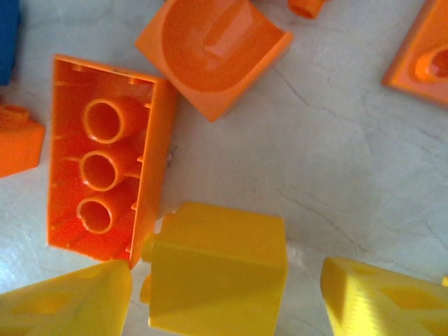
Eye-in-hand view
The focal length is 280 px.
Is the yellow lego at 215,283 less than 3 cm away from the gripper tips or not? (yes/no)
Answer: yes
